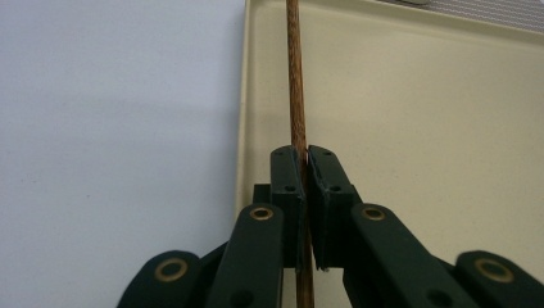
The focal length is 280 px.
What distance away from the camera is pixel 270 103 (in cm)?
15.7

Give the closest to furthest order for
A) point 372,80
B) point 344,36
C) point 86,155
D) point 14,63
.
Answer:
1. point 86,155
2. point 14,63
3. point 372,80
4. point 344,36

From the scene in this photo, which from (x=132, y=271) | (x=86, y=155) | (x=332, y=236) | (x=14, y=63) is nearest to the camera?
(x=332, y=236)

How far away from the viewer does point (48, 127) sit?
0.406 ft

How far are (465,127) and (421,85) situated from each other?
4.0 centimetres

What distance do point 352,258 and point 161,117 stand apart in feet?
0.363

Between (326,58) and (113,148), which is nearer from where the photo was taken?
(113,148)

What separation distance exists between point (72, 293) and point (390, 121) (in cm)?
17.1

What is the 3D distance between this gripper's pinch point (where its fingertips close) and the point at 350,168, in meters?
0.043

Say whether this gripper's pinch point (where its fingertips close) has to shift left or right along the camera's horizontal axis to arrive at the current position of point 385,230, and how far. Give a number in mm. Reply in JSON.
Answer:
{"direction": "right", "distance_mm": 17}

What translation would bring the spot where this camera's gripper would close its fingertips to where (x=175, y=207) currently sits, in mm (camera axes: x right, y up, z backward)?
(-50, -14, -1)

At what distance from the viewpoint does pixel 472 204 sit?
145mm

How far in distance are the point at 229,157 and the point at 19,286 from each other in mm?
86

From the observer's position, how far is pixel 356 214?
0.071m

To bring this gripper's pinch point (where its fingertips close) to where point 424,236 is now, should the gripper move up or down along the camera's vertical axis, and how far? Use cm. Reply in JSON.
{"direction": "down", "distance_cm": 3.1}

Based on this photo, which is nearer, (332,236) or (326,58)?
(332,236)

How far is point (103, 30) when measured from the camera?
0.167 metres

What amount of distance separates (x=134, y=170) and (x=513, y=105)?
254 millimetres

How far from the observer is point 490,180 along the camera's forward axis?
0.157 metres

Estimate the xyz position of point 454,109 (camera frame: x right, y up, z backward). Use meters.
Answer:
(0.123, 0.030, -0.187)

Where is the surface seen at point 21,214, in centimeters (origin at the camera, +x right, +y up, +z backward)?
(-9.3, -2.2, -10.2)

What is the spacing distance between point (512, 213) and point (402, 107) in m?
0.082

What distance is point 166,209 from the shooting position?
11.3 centimetres

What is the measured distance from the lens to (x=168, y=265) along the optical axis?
5.7 centimetres

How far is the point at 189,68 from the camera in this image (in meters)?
0.162

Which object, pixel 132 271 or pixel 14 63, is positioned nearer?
pixel 132 271

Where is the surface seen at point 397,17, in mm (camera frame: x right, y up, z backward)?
(105, 116, -235)
